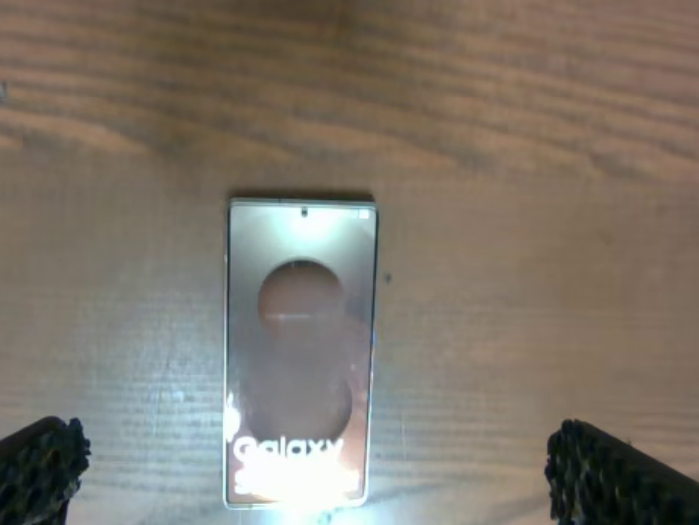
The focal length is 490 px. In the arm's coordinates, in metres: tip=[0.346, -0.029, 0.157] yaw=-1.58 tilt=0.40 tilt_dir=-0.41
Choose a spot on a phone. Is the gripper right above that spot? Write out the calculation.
Phone: pixel (302, 243)
Going straight down, the gripper lands at: (265, 313)
Gap right in the picture ≈ 0.018 m
Gap up in the picture ≈ 0.035 m
Picture right, in the arm's axes = (cos(yaw), sin(yaw)) = (cos(-1.58), sin(-1.58)) = (-0.009, -1.000)
Picture up, in the arm's axes = (-sin(yaw), cos(yaw)) = (1.000, -0.009)
Move = gap right · picture right + gap up · picture up = 0.018 · (-0.009, -1.000) + 0.035 · (1.000, -0.009) = (0.035, -0.018) m
New position = tip + move = (0.346, -0.029) + (0.035, -0.018) = (0.381, -0.047) m
Length of the move = √(0.035² + (-0.018)²) = 0.039 m
Lined up (within 0.02 m)? 0.039 ≥ 0.02, so no
